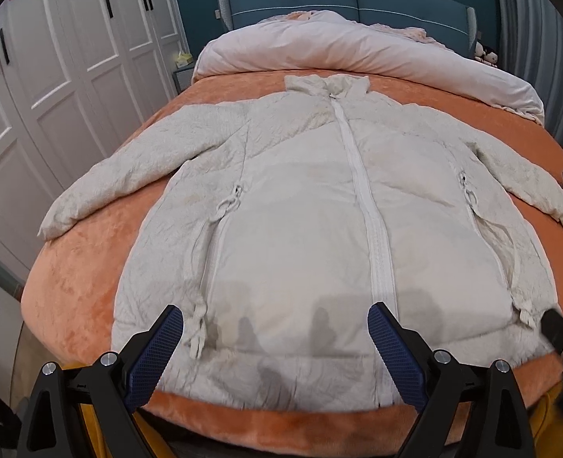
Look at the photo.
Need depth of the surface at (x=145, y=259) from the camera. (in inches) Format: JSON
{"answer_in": 9.1}

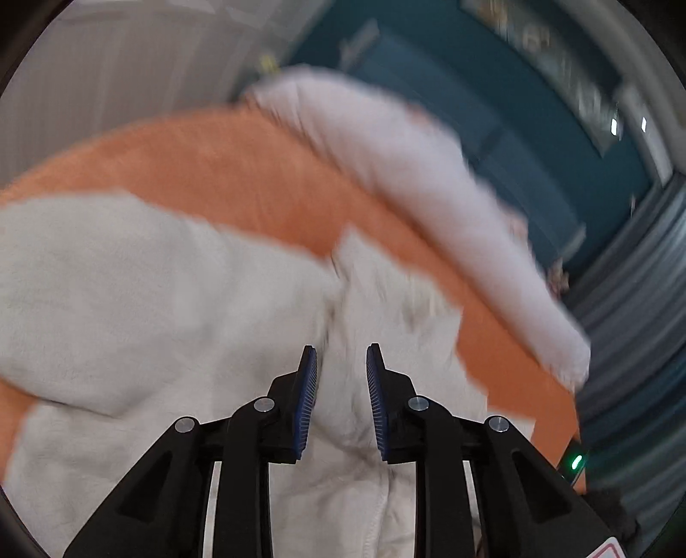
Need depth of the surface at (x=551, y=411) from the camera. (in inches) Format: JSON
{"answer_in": 22.0}

